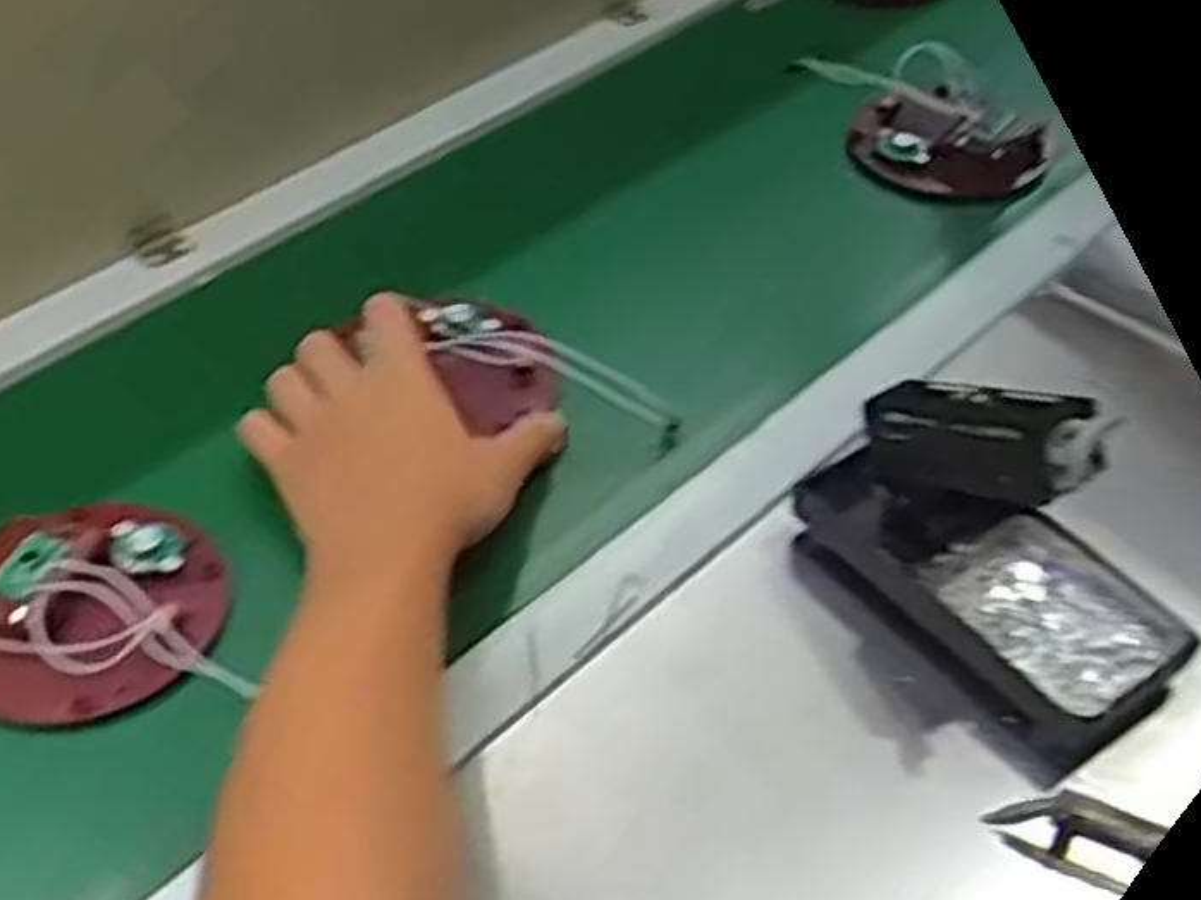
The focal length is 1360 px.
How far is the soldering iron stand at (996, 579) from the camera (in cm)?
55.2
